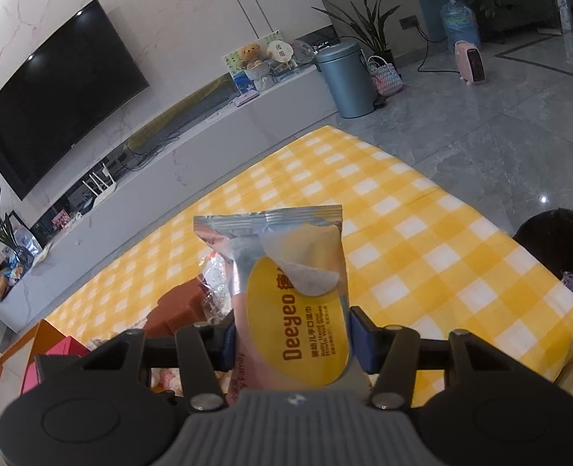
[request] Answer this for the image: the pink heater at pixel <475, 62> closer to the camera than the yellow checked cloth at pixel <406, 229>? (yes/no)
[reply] No.
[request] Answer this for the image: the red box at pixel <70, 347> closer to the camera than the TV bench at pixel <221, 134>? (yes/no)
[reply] Yes.
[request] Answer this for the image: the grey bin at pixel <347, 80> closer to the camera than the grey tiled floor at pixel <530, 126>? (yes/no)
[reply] No.
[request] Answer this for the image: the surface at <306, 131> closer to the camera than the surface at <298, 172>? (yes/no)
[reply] No.
